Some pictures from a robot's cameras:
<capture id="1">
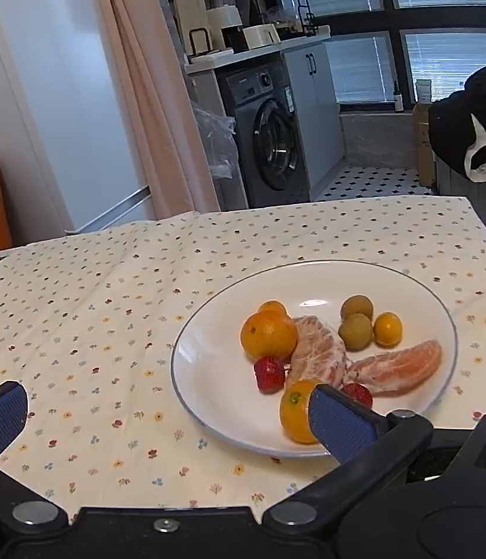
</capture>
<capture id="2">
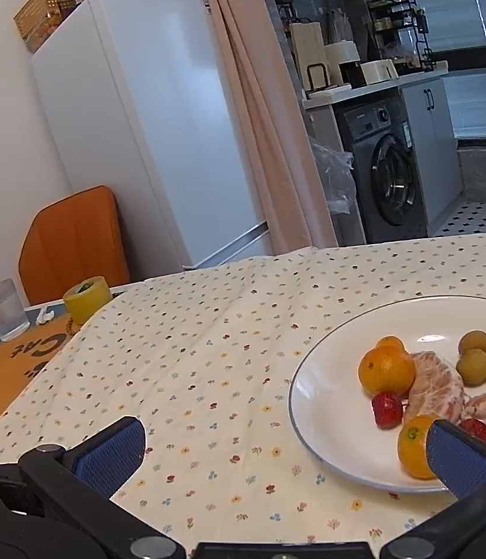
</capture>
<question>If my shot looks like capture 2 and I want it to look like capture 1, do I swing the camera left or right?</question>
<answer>right</answer>
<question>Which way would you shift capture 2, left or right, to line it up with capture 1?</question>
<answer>left</answer>
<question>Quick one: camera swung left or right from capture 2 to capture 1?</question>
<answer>right</answer>
